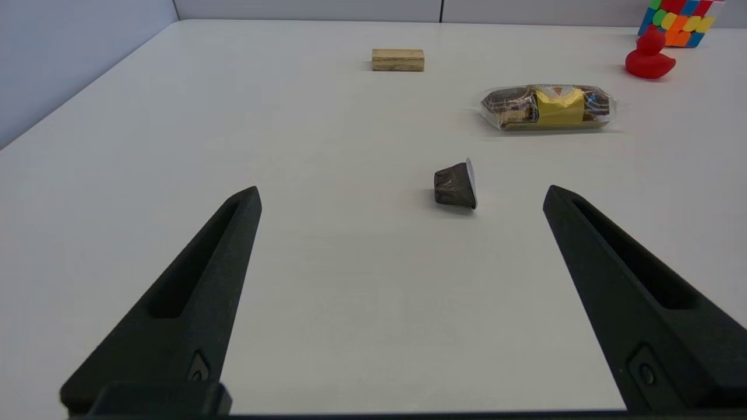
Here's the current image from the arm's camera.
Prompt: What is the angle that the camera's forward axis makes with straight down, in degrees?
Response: 48

